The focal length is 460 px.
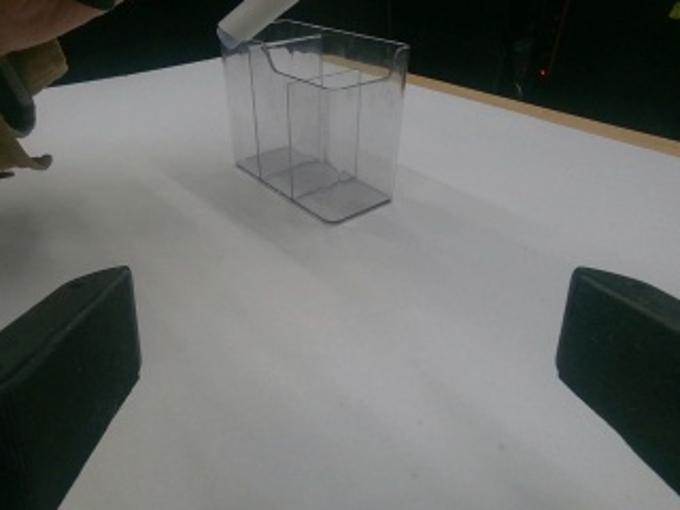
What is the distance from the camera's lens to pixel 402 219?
31.0 centimetres

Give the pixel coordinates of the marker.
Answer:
(247, 18)

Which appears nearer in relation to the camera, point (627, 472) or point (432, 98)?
point (627, 472)

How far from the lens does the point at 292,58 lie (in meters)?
0.33

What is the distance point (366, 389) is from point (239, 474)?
0.202 ft

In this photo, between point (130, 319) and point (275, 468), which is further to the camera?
point (275, 468)

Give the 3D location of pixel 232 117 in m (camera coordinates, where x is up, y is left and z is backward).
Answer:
(0.103, 0.081, -0.340)

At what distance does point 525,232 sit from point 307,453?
0.20 metres

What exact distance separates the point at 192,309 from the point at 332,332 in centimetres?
7.3

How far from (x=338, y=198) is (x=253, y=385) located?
14.4cm

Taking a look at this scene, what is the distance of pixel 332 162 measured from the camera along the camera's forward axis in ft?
0.92

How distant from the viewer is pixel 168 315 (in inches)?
8.90

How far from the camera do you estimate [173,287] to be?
0.800 feet

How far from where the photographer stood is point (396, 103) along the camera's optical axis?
0.28 metres

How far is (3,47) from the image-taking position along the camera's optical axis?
0.663ft

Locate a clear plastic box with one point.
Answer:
(321, 117)

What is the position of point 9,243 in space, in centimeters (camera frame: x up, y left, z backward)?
(0.7, 20.8, -27.2)

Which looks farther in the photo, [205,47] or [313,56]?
[205,47]

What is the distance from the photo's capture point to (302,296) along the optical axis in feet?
0.80
